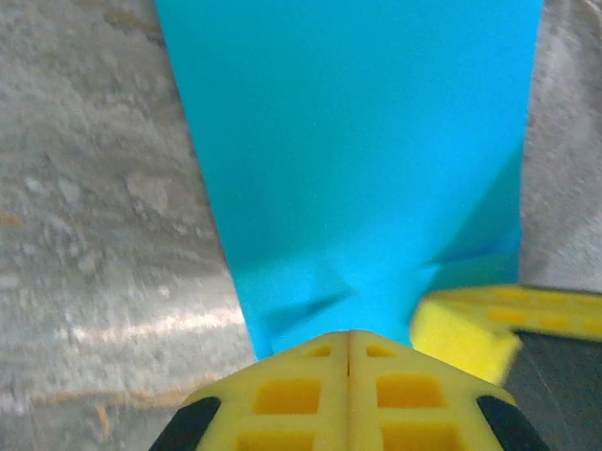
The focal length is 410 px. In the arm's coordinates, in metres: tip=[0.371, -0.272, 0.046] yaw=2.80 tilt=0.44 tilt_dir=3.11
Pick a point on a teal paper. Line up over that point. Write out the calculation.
Teal paper: at (354, 80)
Where the gripper would land: (304, 294)
Error right in the picture ≈ 0.015 m
Error up in the picture ≈ 0.059 m
Picture right, in the arm's axes = (cos(yaw), sin(yaw)) = (cos(2.80), sin(2.80)) = (-0.942, 0.335)
Picture up, in the arm's axes = (-sin(yaw), cos(yaw)) = (-0.335, -0.942)
Move = error right · picture right + error up · picture up = 0.015 · (-0.942, 0.335) + 0.059 · (-0.335, -0.942) = (-0.034, -0.051) m
New position = tip + move = (0.371, -0.272) + (-0.034, -0.051) = (0.337, -0.323) m
Distance to move = √((-0.034)² + (-0.051)²) = 0.061 m
Lined up already (within 0.02 m)? 0.061 ≥ 0.02, so no
